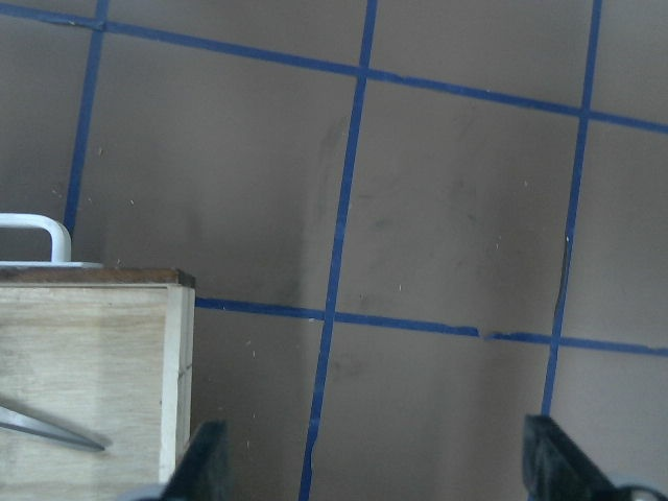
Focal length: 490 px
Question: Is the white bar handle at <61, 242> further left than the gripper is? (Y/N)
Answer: Y

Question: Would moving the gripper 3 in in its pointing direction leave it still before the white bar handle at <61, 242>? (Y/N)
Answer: Y

